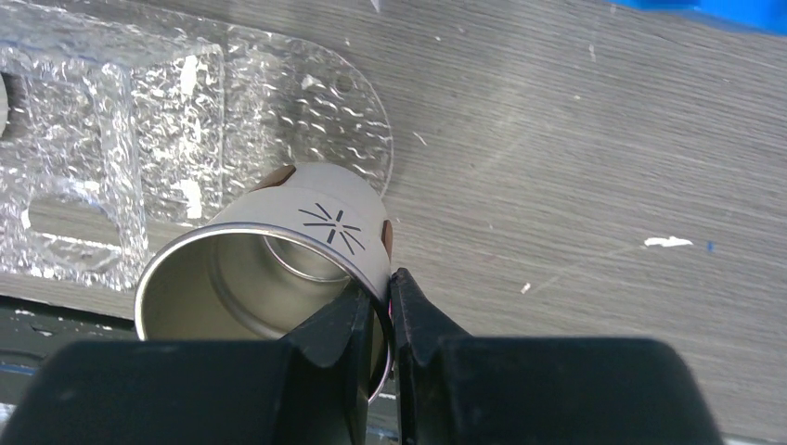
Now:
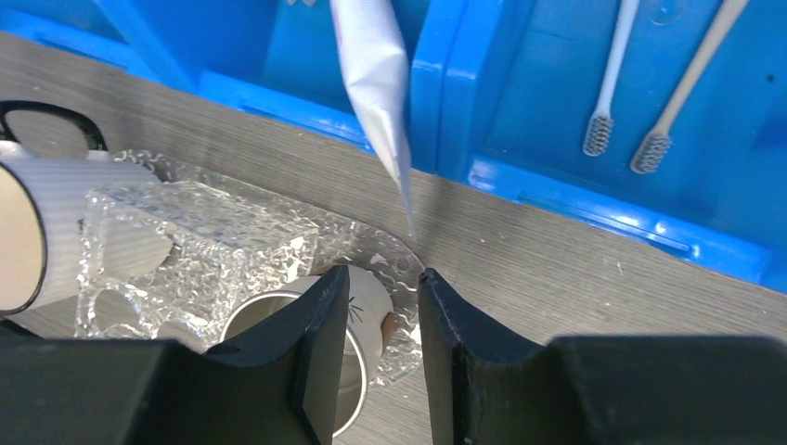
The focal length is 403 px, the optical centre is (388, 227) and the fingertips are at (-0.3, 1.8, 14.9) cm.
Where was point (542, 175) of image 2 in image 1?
out of view
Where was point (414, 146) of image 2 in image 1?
out of view
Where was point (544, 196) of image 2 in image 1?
out of view
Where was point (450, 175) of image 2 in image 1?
out of view
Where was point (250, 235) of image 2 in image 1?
[120, 47]
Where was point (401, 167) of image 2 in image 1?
out of view
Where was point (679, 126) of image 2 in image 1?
out of view
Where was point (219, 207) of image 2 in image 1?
[55, 20]
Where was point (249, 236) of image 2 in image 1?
[119, 48]
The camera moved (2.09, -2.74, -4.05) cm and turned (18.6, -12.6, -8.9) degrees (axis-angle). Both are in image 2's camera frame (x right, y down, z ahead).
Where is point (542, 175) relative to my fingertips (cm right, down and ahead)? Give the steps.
Same point in image 1: out of view, so can't triangulate
Depth by eye ≈ 18.0 cm
Right of the camera = (x − centre x) × depth / focal length = (542 − 388) × 18.0 / 403 = 6.9 cm
Down from the camera = (y − centre y) × depth / focal length = (175 − 227) × 18.0 / 403 = -2.3 cm
Offset = (right, down, depth) − fingertips = (6.9, -2.3, 18.0) − (-0.3, 1.8, 14.9) = (7.2, -4.1, 3.1) cm
Between the fingers? no
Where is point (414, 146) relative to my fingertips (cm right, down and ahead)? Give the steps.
Same point in image 1: out of view, so can't triangulate
Depth by eye ≈ 17.7 cm
Right of the camera = (x − centre x) × depth / focal length = (414 − 388) × 17.7 / 403 = 1.1 cm
Down from the camera = (y − centre y) × depth / focal length = (146 − 227) × 17.7 / 403 = -3.6 cm
Offset = (right, down, depth) − fingertips = (1.1, -3.6, 17.7) − (-0.3, 1.8, 14.9) = (1.4, -5.4, 2.8) cm
Between the fingers? no
